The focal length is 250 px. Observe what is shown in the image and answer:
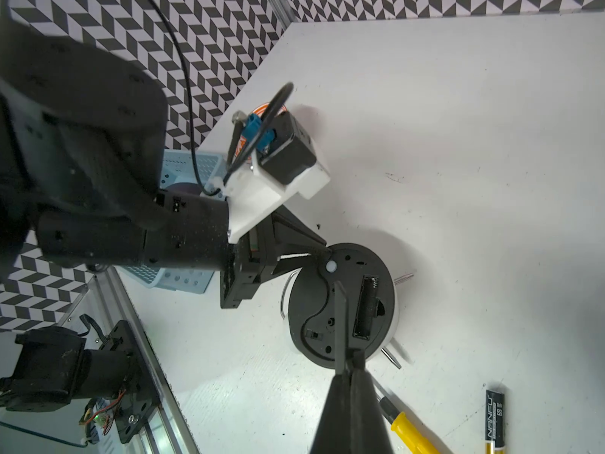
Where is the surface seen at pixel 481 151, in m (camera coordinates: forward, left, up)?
(0.281, -0.209, 0.082)

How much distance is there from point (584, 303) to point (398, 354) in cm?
15.7

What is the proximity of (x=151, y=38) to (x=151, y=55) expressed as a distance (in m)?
0.029

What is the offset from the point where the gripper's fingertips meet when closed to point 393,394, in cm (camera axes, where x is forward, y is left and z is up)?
(13.4, -7.7, -9.3)

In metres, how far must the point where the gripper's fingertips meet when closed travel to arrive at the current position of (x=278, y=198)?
0.115

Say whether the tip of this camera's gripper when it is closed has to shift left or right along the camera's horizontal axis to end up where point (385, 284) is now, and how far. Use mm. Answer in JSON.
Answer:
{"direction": "right", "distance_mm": 68}

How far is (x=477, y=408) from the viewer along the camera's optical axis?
0.638 feet

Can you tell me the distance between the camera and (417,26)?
419 millimetres

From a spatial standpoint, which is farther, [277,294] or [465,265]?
[277,294]

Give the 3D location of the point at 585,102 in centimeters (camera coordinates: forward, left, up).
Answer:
(24.9, -30.5, 12.5)

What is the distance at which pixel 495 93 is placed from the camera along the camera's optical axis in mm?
303

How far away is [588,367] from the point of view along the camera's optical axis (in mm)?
171

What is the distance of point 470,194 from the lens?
0.266 m

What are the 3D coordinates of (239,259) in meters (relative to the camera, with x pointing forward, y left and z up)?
(0.194, 0.046, -0.023)

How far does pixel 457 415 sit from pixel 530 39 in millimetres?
427

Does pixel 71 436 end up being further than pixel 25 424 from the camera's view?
No

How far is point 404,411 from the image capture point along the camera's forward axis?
0.218 metres

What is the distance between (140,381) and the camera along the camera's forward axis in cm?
38.4

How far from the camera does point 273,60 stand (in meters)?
0.616

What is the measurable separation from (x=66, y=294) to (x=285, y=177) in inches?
25.99

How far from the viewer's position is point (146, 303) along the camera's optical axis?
1.509ft

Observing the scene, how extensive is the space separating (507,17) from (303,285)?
45.1 centimetres

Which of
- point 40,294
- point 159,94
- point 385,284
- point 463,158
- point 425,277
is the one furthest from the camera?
point 40,294

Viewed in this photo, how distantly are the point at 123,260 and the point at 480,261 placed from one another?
0.295 m

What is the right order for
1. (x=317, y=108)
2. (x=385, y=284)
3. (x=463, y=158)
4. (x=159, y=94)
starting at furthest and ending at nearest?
(x=317, y=108)
(x=463, y=158)
(x=385, y=284)
(x=159, y=94)

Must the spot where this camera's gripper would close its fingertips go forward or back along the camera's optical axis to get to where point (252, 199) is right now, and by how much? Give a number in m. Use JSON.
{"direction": "forward", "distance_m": 0.091}

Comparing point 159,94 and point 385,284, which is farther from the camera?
point 385,284
